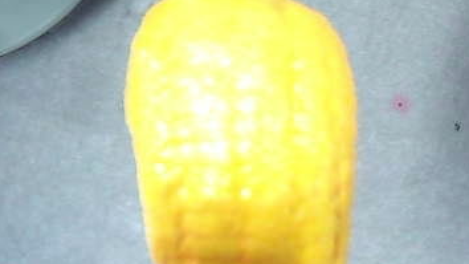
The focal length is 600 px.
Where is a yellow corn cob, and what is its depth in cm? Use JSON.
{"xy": [241, 92], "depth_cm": 10.1}
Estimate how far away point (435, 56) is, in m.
0.375
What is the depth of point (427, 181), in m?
0.371
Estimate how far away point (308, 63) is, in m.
0.106
